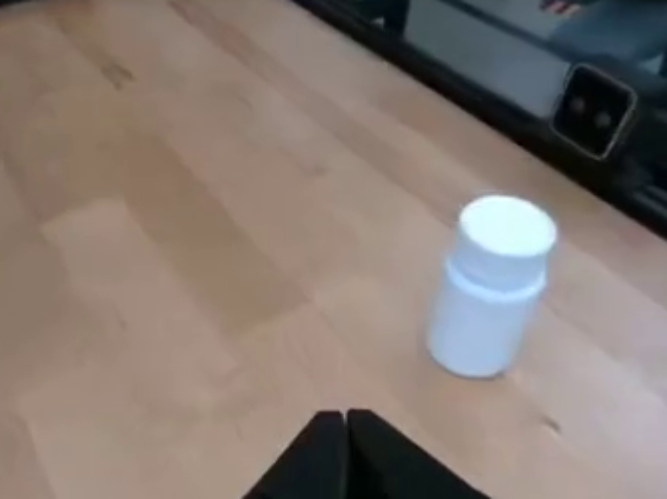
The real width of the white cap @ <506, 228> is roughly 3 cm.
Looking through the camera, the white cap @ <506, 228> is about 24 cm away.
